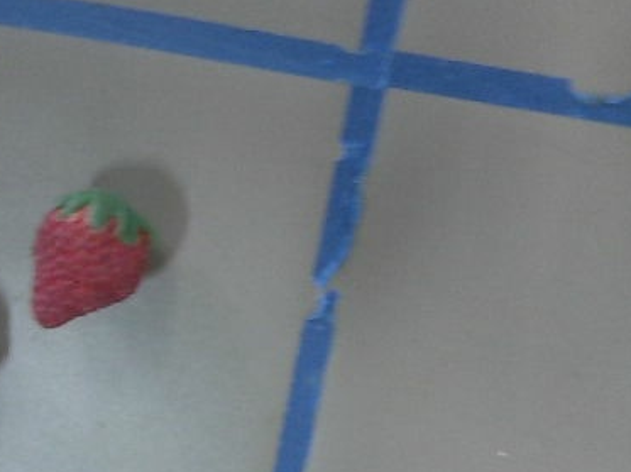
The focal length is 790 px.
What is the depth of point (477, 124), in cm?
21.7
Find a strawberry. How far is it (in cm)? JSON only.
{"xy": [93, 242], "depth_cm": 20.3}
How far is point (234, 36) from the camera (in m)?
0.216
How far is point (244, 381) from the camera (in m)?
0.236
